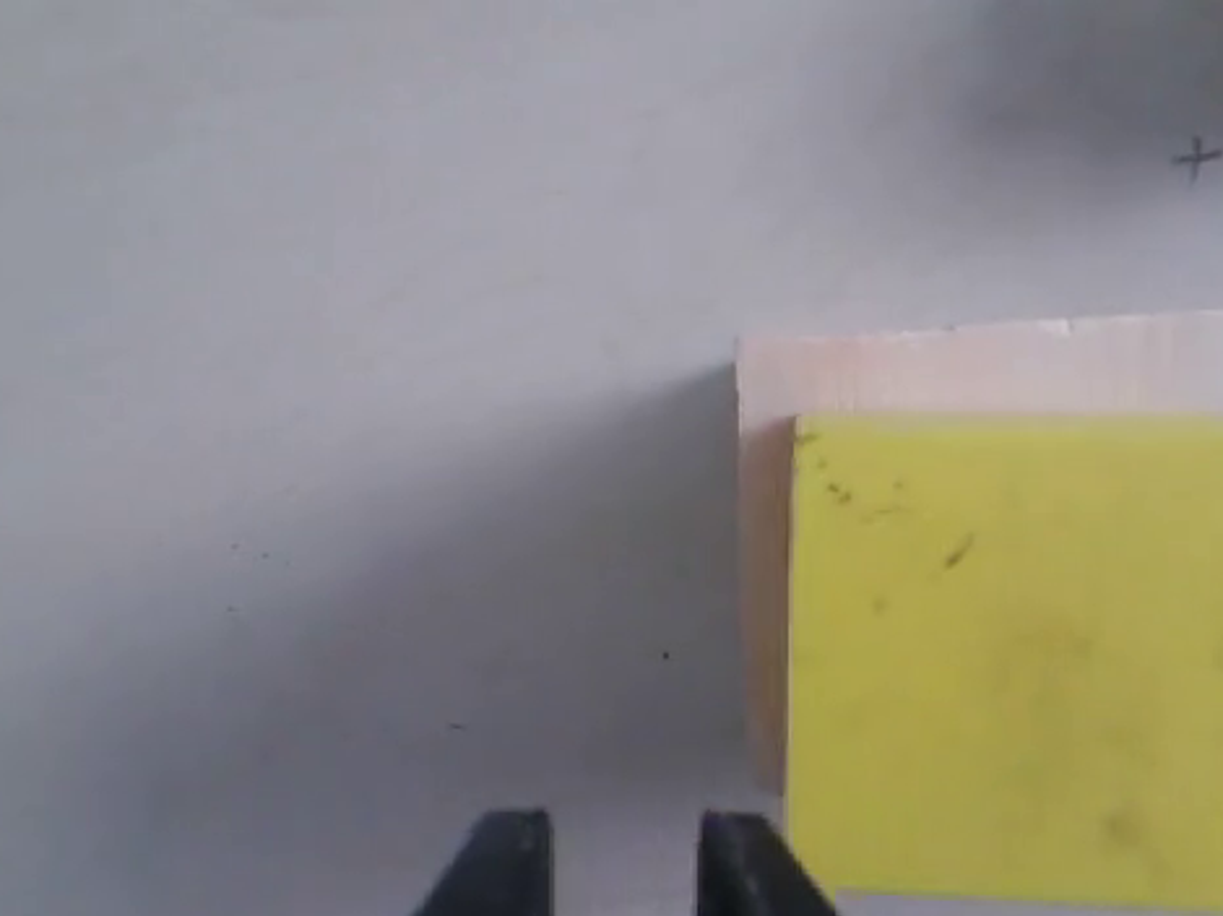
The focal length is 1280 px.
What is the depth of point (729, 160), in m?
0.287
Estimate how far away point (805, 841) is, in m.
0.171
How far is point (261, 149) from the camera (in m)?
0.302
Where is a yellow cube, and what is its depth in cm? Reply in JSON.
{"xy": [1052, 612], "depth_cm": 16.1}
